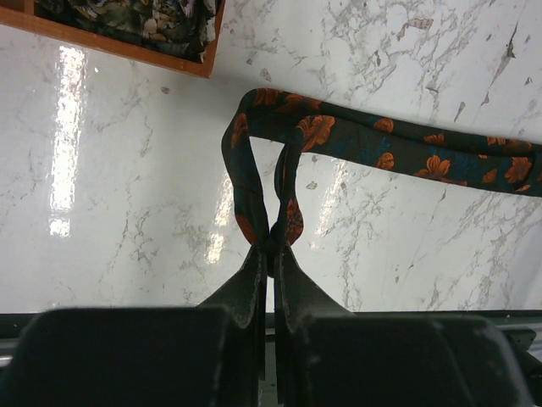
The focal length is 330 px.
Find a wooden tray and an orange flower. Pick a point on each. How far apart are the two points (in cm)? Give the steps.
Wooden tray: at (18, 14), depth ≈ 15.1 cm
Orange flower: at (315, 127), depth ≈ 26.7 cm
Difference across the image ≈ 15.2 cm
Depth difference = 26.7 − 15.1 = 11.6 cm
Total distance = √(difference across the image² + depth difference²) = √(15.2² + 11.6²) = 19.1 cm
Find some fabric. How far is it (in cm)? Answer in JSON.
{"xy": [497, 164], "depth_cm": 36.2}
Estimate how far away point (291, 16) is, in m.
0.242
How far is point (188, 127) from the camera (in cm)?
24.4
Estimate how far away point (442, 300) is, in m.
0.450
